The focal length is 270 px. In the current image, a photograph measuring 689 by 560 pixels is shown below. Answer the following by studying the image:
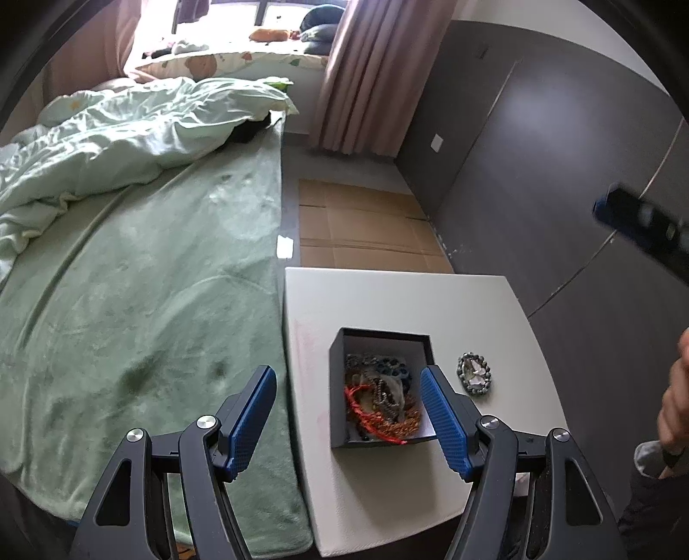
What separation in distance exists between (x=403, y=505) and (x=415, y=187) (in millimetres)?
1564

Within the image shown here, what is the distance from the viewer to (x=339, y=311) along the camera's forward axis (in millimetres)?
344

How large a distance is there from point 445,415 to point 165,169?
634 mm

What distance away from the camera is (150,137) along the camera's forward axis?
1.230ft

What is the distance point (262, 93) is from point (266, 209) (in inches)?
16.76

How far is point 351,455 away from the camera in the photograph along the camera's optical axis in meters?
0.24

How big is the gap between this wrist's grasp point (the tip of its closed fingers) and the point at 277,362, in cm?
18.0

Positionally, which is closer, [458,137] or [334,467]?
[334,467]

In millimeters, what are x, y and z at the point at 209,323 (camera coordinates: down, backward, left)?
(28, -284, 163)

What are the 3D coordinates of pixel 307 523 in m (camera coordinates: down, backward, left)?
(0.226, -0.194, 0.039)

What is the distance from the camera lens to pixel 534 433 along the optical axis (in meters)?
0.29

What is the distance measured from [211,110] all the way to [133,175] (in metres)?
0.27

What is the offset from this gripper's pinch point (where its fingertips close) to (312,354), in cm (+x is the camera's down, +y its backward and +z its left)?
(2.9, -16.8, 3.9)

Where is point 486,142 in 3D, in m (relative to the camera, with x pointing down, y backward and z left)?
(-0.667, -0.869, -0.594)

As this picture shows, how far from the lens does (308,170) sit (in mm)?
1365

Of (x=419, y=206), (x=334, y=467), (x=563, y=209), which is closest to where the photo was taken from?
(x=334, y=467)

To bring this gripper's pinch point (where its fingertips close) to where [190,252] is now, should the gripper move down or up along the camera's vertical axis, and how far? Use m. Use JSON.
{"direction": "up", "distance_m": 0.103}

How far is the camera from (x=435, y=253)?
119.3cm

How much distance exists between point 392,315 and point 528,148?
0.87 m

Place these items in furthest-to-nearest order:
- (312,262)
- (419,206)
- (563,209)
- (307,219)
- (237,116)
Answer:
(419,206) > (307,219) > (312,262) > (563,209) > (237,116)

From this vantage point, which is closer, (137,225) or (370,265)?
(137,225)

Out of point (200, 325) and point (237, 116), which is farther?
point (237, 116)

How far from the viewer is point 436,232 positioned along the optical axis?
128.2 cm

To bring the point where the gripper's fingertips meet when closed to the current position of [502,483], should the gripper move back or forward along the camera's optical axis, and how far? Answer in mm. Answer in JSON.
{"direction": "back", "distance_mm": 85}

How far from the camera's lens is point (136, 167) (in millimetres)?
367

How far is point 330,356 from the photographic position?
292 millimetres

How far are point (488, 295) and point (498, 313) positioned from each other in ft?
0.13
